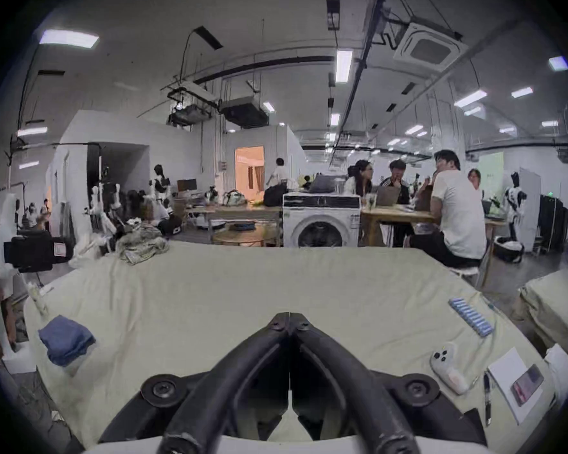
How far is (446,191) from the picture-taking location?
3.002 ft

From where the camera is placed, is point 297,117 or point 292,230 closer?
point 292,230

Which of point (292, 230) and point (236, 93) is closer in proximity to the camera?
point (292, 230)

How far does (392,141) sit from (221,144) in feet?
24.368

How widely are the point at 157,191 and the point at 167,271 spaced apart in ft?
11.517

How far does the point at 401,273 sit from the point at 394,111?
9.373 metres

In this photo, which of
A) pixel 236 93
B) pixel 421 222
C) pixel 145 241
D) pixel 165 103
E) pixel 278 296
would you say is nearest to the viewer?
pixel 278 296

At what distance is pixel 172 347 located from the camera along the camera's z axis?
0.311m

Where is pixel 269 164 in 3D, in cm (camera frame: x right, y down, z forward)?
(-51.8, -219.9, 624.2)

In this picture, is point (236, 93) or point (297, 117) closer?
point (236, 93)

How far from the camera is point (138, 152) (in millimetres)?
4008

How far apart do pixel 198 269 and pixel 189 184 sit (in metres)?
5.350

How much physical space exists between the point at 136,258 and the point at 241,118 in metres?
5.654

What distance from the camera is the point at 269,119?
602.3cm

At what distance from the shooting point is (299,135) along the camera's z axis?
793.3 centimetres

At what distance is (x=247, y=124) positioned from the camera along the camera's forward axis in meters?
5.678

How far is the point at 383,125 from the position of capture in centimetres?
692.3

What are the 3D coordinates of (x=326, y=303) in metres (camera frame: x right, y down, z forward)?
(0.126, 0.229, 0.506)

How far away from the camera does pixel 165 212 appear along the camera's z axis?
3.403 m

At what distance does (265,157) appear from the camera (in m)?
6.214

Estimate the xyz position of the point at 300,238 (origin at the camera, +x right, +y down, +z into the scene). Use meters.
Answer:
(0.127, 0.091, 1.438)

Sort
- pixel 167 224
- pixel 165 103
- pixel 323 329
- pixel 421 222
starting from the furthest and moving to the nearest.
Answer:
1. pixel 165 103
2. pixel 167 224
3. pixel 421 222
4. pixel 323 329

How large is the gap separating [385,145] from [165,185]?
8711mm
